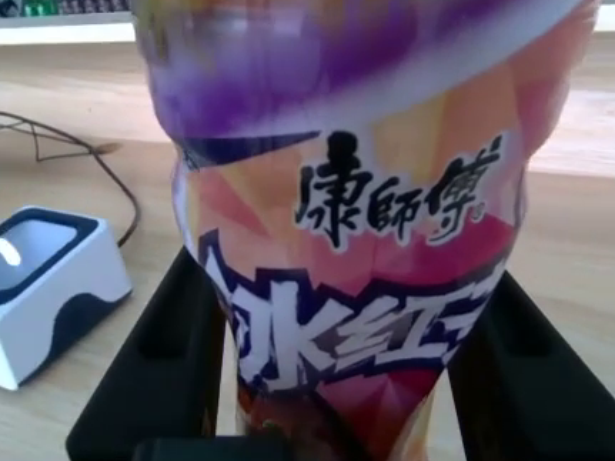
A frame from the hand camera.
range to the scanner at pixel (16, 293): 10.8 in
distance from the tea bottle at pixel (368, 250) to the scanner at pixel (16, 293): 11.0 in
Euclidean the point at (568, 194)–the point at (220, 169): 18.5 in
